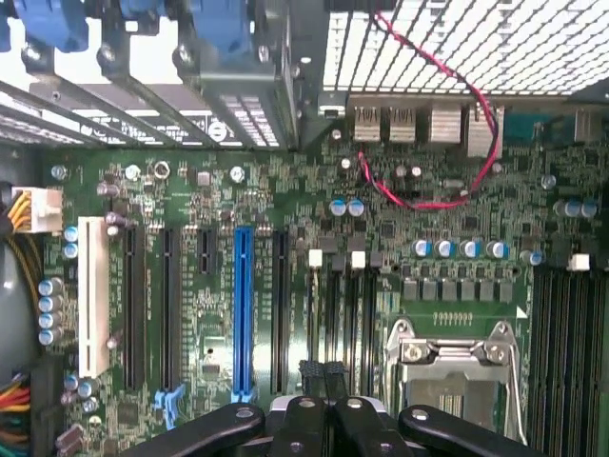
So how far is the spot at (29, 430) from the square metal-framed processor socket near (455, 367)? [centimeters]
22.6 cm.
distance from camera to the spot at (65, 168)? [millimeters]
209 mm.
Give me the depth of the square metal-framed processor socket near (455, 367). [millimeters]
202 mm.
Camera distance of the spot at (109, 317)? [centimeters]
21.0 cm.
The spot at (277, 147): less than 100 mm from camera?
No.
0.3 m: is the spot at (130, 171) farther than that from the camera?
No.
